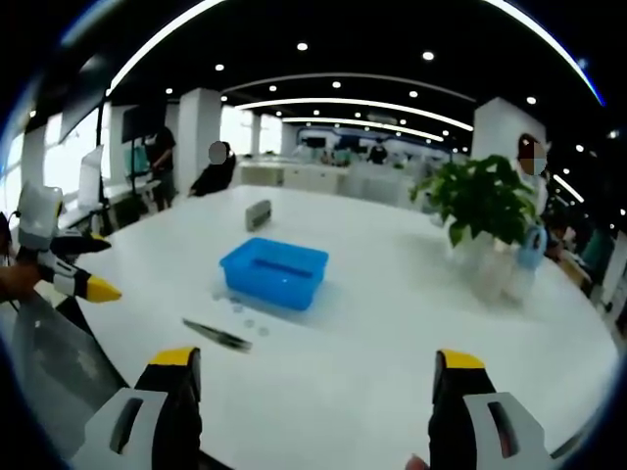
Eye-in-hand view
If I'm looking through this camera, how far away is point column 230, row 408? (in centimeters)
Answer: 16 cm
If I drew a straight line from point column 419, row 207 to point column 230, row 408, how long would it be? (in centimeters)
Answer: 265 cm
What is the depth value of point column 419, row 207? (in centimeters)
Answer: 232 cm
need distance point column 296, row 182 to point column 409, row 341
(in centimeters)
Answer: 269 cm
